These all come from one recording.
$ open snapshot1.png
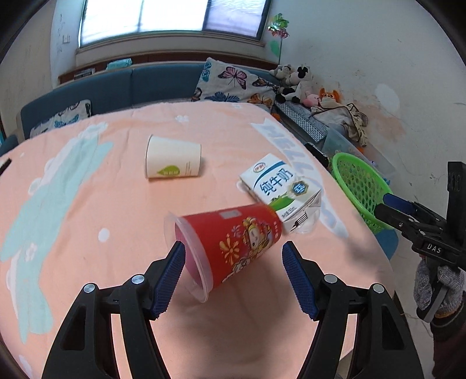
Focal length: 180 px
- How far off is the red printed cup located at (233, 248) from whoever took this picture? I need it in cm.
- 14.9 cm
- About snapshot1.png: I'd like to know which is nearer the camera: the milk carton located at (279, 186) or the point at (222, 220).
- the point at (222, 220)
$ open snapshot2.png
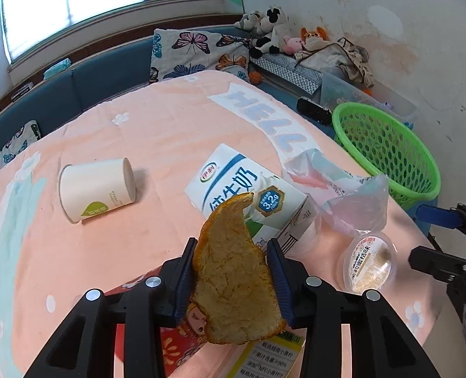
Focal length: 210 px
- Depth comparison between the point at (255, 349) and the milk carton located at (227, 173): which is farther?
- the milk carton located at (227, 173)
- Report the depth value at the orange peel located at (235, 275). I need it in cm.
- 9.4 cm
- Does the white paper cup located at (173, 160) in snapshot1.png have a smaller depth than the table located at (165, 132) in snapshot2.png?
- yes
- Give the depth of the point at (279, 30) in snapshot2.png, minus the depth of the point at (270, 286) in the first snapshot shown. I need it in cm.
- 76.1 cm
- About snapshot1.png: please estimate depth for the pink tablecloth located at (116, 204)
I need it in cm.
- 22.6 cm
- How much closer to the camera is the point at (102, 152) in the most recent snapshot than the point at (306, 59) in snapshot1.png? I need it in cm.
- 78.2 cm
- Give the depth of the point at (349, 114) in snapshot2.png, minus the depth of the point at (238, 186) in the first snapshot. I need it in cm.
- 8.2 cm
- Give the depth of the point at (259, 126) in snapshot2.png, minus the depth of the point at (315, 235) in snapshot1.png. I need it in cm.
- 6.9 cm
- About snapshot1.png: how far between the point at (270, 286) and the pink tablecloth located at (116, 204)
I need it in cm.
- 24.1 cm
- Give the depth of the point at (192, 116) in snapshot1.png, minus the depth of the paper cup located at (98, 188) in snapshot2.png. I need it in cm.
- 25.9 cm
